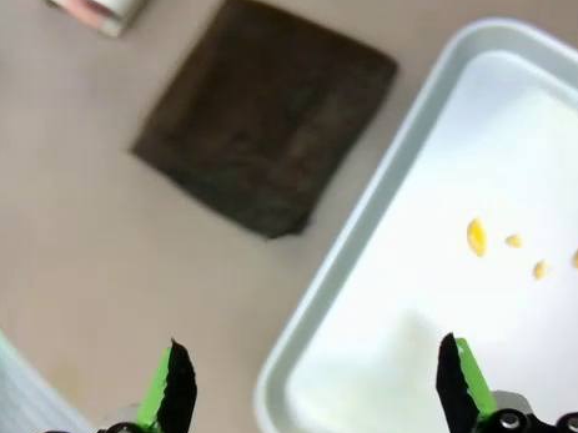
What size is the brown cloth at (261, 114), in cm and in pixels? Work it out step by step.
Physical size: about 16.6 cm
Edge pixels: (207, 203), (316, 25)
Size in the image = sqrt((316 - 207)^2 + (203 - 25)^2) = 209 px
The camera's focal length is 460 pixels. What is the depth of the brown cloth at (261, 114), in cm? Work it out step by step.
Depth = focal length * physical size / size in the image = 460 * 16.6 / 209 = 36.5 cm
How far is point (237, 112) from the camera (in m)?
0.34
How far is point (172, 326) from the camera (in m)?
0.35
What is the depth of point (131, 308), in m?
0.36
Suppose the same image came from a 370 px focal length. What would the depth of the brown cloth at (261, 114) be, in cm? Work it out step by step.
Depth = focal length * physical size / size in the image = 370 * 16.6 / 209 = 29.4 cm
